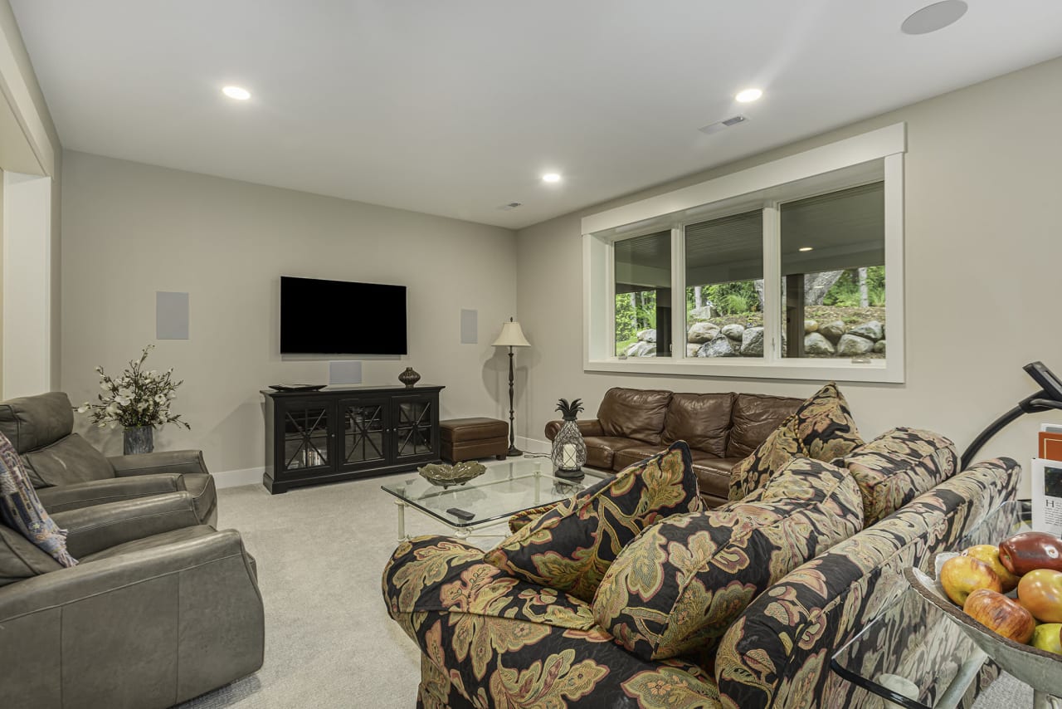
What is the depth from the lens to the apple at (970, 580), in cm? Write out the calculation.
Edges: (943, 591), (994, 571)
Real span across the line of sight ≈ 8.3 cm
Span in the image = sqrt((994 - 943)^2 + (591 - 571)^2) = 55 px
Focal length ≈ 530 px
Distance = focal length * real span / span in the image = 530 * 8.3 / 55 = 80.0 cm
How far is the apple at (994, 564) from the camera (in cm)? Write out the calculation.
Edges: (970, 546), (1015, 588)
Real span across the line of sight ≈ 9.9 cm
Span in the image = sqrt((1015 - 970)^2 + (588 - 546)^2) = 62 px
Distance = focal length * real span / span in the image = 530 * 9.9 / 62 = 84.6 cm
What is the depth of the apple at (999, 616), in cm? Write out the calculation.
Edges: (967, 597), (1034, 633)
Real span across the line of sight ≈ 10.4 cm
Span in the image = sqrt((1034 - 967)^2 + (633 - 597)^2) = 76 px
Distance = focal length * real span / span in the image = 530 * 10.4 / 76 = 72.5 cm
